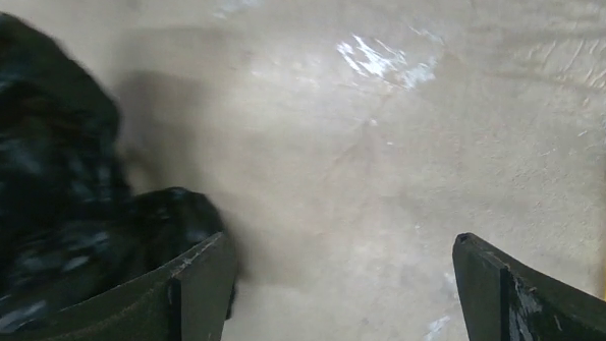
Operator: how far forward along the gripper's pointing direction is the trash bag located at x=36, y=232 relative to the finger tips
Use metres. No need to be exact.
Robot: 0.04 metres
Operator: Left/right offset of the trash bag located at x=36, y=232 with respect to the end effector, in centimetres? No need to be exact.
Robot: 13 centimetres left
